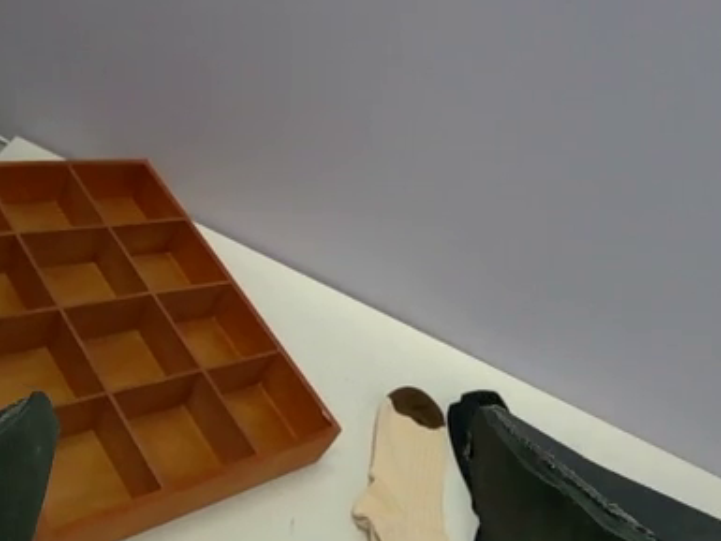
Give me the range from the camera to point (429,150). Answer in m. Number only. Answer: 0.723
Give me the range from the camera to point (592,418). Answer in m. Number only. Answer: 0.896
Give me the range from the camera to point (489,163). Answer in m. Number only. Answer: 0.726
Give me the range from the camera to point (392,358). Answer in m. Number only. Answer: 0.779
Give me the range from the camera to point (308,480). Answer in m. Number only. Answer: 0.600
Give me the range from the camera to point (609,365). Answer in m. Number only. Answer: 0.858
